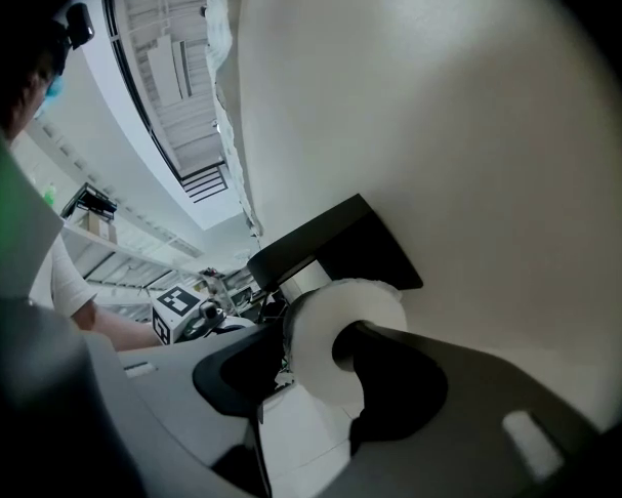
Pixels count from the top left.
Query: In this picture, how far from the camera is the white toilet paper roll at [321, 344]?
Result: 84 millimetres.
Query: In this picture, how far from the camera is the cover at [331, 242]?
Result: 103 millimetres.
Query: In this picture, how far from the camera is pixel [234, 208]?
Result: 2896 millimetres.
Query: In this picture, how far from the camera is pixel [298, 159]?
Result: 177 millimetres.
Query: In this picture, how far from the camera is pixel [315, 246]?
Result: 97 millimetres.
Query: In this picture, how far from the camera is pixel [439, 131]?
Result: 52 millimetres.
